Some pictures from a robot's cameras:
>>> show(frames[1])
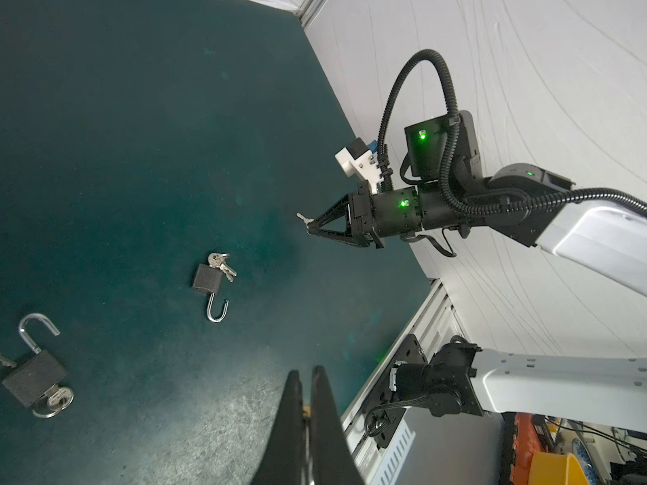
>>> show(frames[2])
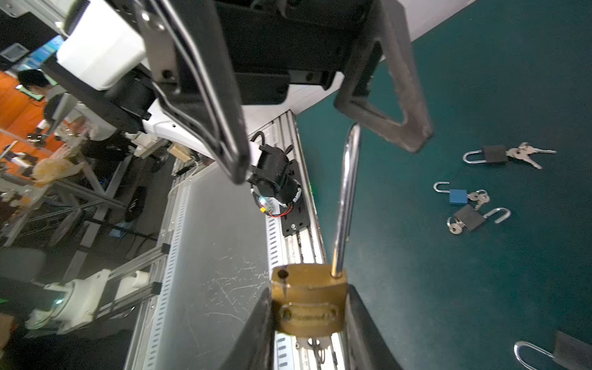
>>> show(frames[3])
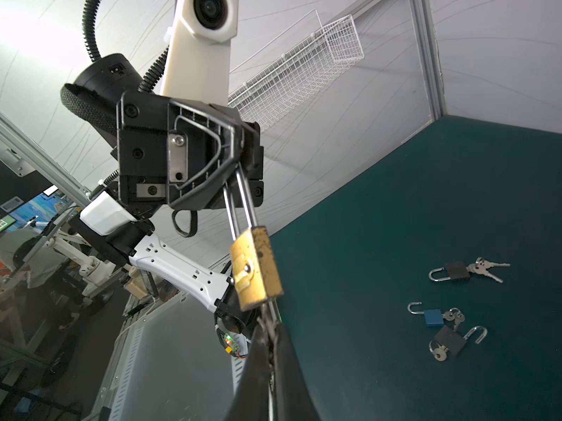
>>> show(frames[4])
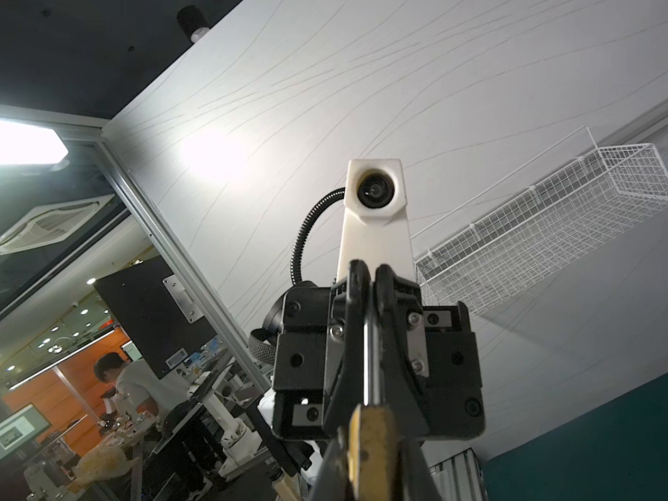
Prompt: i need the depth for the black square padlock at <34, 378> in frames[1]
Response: That's 208 mm.

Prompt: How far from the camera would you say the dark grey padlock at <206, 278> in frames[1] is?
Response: Maybe 326 mm.

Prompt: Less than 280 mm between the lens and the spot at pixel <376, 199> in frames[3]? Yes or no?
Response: no

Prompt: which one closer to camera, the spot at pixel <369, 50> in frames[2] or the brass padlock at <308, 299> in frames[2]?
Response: It's the brass padlock at <308, 299> in frames[2].

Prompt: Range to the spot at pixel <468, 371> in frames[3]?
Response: About 348 mm.

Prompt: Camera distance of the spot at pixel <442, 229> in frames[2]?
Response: It's about 340 mm away.

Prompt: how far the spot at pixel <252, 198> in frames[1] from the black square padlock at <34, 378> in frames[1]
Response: It comes to 295 mm.

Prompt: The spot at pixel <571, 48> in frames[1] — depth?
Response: 459 mm.

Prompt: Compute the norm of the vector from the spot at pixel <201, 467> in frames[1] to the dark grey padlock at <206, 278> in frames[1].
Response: That's roughly 184 mm.

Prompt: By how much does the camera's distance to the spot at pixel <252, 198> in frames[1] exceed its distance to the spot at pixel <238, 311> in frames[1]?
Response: 62 mm, approximately.

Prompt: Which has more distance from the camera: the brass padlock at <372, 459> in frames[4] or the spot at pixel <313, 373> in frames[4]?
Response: The spot at pixel <313, 373> in frames[4] is the more distant one.

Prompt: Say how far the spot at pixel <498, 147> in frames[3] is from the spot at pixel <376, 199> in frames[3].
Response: They're about 292 mm apart.

